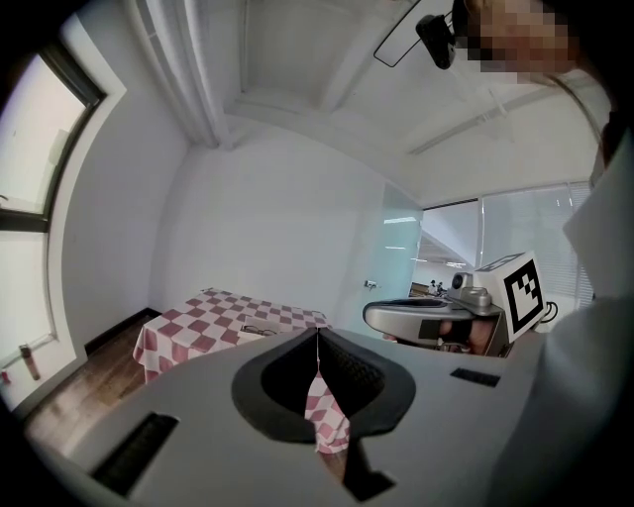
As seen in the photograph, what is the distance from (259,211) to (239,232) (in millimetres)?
289

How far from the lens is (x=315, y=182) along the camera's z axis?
1.598 meters

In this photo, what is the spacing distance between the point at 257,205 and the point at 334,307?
1.427 metres

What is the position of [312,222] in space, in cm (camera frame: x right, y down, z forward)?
(-3.2, -34.5, 160.9)

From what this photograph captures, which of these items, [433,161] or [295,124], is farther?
[433,161]

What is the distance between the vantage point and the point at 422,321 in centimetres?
11.0

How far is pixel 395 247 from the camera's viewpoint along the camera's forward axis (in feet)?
6.274

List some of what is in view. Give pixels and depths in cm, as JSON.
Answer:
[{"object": "table", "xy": [197, 322], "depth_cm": 47.8}, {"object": "case", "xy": [261, 330], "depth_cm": 55.9}]

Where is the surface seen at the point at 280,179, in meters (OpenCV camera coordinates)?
(-0.370, -0.795, 1.485)

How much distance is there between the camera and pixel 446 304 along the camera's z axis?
0.423 ft

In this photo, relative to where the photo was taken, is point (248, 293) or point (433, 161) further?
point (433, 161)

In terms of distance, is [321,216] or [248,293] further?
[321,216]

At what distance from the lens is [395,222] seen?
190.2 centimetres

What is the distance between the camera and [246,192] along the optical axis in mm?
1391

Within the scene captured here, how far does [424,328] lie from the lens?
10.8 cm

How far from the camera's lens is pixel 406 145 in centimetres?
208.7

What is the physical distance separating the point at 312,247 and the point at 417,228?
167.7 cm

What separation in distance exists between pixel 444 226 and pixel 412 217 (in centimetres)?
127.9
